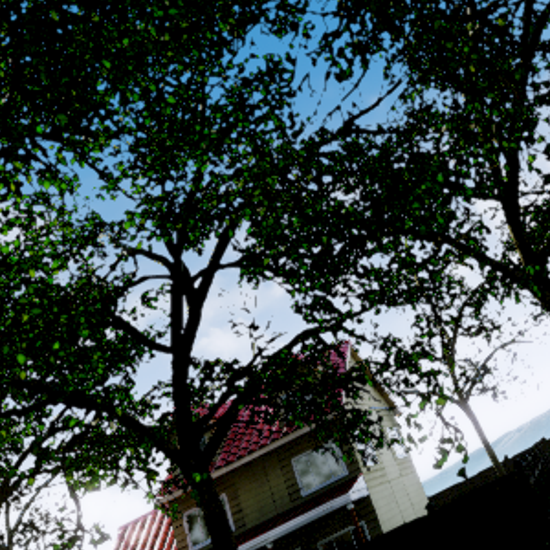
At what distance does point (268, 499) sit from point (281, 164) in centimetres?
1804

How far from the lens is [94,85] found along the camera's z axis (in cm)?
623

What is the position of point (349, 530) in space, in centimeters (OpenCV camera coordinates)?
(302, 908, 2363)

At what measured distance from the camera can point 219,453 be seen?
2680cm

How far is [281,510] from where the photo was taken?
2495 cm

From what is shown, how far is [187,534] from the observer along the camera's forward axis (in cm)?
2650

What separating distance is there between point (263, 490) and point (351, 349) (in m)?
7.32

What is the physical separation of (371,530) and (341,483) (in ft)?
6.23

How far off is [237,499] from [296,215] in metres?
18.3

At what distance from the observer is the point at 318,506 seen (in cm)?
2225

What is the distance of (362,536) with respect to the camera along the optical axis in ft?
70.8

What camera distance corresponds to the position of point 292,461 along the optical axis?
25.1 meters

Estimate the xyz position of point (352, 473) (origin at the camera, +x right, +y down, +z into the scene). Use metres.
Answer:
(3.21, 7.26, 23.94)

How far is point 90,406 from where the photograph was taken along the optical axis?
550 inches

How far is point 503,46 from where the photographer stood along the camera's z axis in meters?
5.23

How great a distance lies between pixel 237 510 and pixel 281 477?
214 cm

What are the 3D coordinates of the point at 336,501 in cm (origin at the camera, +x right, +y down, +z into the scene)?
(237, 749, 2200)
